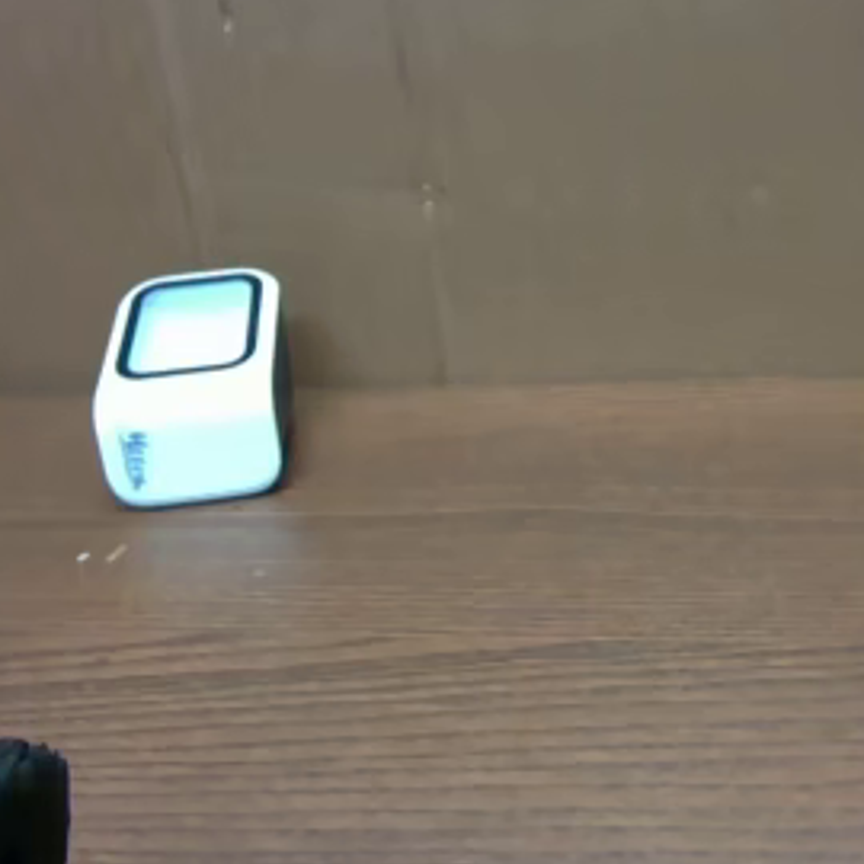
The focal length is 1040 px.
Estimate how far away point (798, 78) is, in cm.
54.9
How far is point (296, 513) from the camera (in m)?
0.521
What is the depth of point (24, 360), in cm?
69.6
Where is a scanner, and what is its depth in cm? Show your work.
Pixel: (196, 382)
Opposite edges: (94, 395), (286, 382)
Size in pixels = √((286 − 94)² + (395 − 382)²) = 192 px
Actual size ≈ 9.3 cm
Distance = focal length × actual size ÷ size in pixels = 1040 × 9.3 ÷ 192 = 50.4 cm
